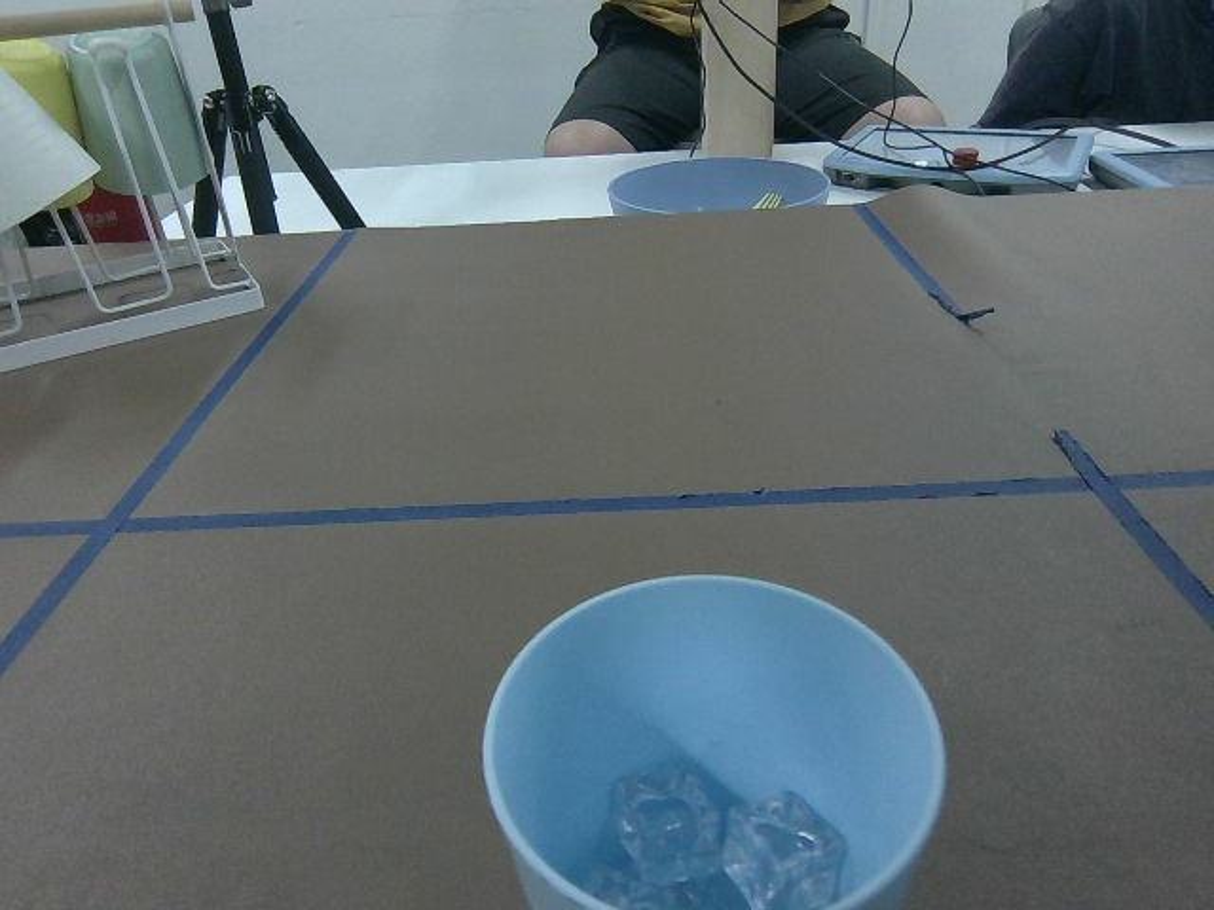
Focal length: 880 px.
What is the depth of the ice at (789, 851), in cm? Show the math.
Actual span ≈ 2.7 cm
Opposite edges: (723, 851), (845, 851)
Apparent span = 845 − 723 = 122 px
Distance from the camera = focal length × actual span / apparent span = 880 × 2.7 / 122 = 19.5 cm
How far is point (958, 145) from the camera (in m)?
1.127
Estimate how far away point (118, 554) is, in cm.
34.9
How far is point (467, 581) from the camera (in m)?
0.324
